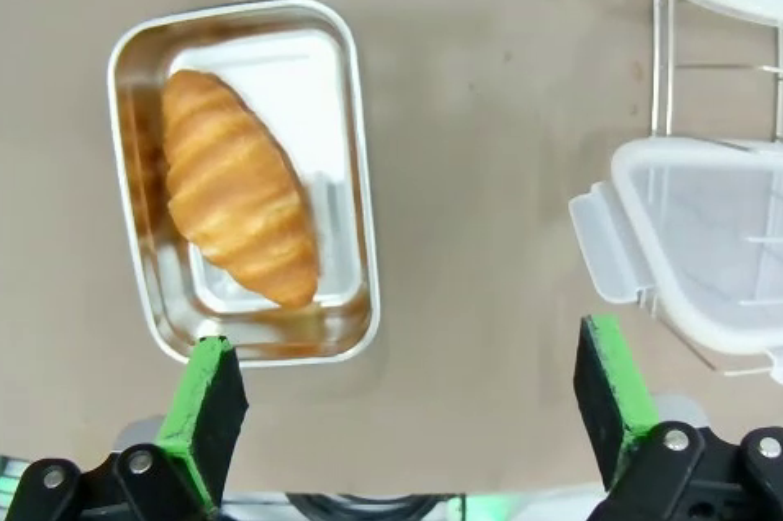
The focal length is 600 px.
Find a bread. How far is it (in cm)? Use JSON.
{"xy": [238, 205], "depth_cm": 29.5}
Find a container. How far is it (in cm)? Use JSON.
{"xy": [285, 51], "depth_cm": 31.9}
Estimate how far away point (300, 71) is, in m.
0.322
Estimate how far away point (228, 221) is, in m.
0.296
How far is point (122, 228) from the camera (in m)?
0.346
